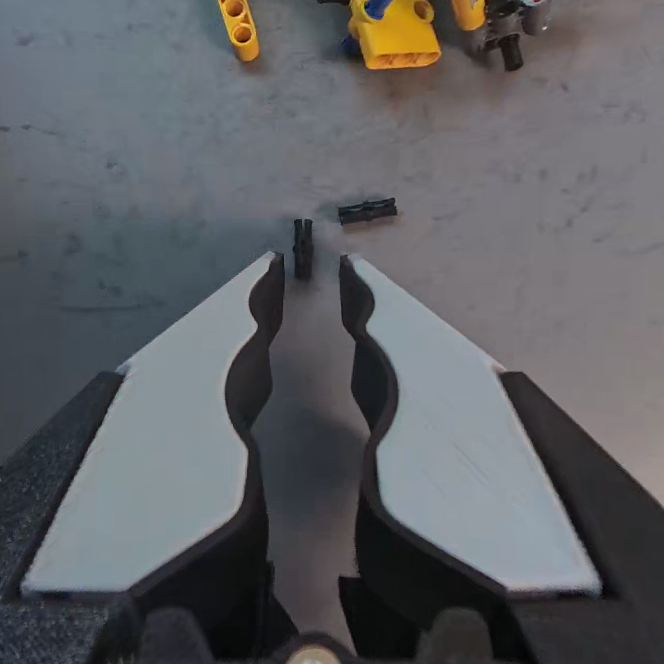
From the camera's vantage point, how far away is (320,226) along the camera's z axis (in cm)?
15.7

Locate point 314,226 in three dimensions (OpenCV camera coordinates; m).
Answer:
(-0.005, -0.031, 0.157)

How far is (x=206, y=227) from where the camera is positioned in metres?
0.157

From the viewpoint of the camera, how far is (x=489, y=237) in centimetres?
15.8

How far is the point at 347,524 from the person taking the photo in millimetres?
153

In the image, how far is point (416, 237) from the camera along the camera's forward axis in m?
0.158

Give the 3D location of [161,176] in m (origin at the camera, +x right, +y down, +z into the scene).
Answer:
(-0.049, -0.045, 0.158)

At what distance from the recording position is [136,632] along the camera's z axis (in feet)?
0.208

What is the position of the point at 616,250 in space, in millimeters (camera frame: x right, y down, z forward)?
(79, -24, 158)

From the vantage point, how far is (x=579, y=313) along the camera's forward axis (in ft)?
0.515

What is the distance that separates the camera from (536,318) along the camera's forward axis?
15.7 cm

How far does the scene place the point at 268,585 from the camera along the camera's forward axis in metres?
0.146
